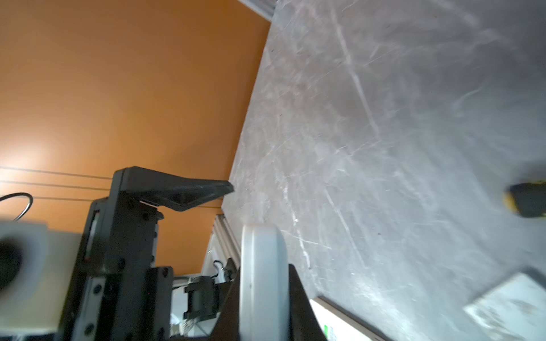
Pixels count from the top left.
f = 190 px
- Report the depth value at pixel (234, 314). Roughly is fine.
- Approximately 0.06 m.
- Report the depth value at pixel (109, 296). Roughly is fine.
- Approximately 0.13 m.
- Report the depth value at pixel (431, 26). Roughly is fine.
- Approximately 0.24 m.
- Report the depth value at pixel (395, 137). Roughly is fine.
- Approximately 0.25 m.
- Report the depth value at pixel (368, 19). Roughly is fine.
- Approximately 0.32 m.
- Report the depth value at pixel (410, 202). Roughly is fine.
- Approximately 0.23 m.
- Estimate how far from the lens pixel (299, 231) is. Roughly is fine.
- Approximately 0.38 m.
